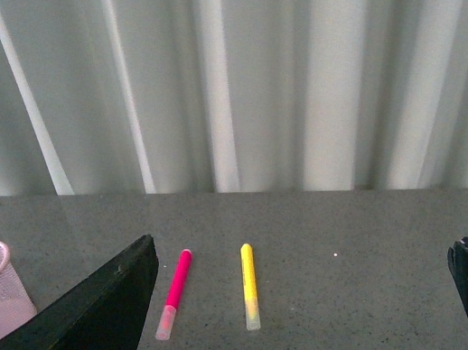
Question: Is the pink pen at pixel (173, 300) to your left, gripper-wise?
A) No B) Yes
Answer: B

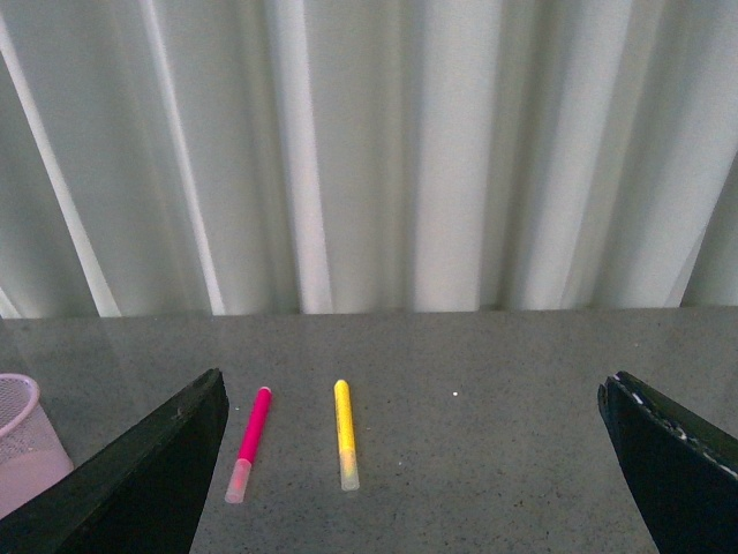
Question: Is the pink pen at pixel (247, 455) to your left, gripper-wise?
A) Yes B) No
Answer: A

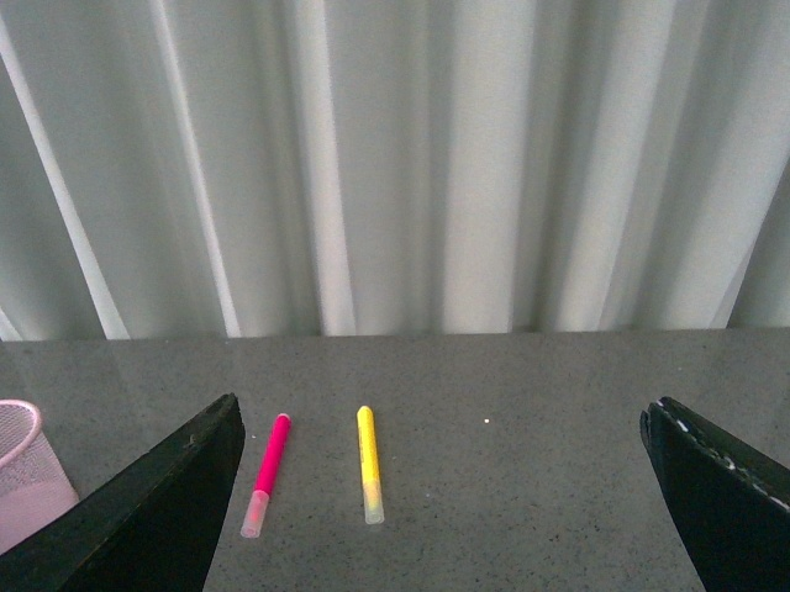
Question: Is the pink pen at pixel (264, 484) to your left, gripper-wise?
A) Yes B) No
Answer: A

